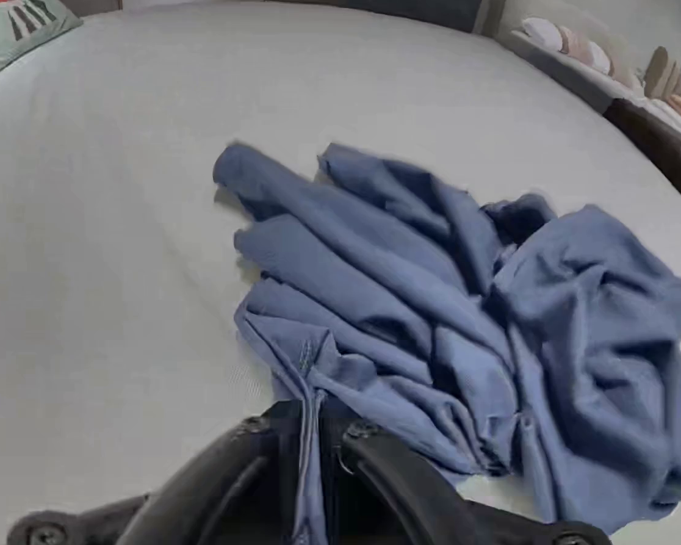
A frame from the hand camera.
Could you estimate how far the spot at pixel (271, 96) is from the camera, in centimetres? Just the number. -> 35.2
Can you tell how far the spot at pixel (43, 395) is from the camera, in centimetres? Just the number. -> 12.1
I need to know which is nearer the camera, the spot at pixel (508, 13) or the spot at pixel (129, 322). -> spot at pixel (129, 322)
